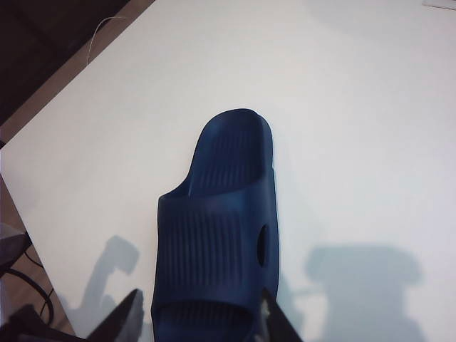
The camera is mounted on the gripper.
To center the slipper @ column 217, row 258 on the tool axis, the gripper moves 5 millimeters to the left and 118 millimeters down.
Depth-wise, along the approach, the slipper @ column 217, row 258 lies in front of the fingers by 125 millimeters.
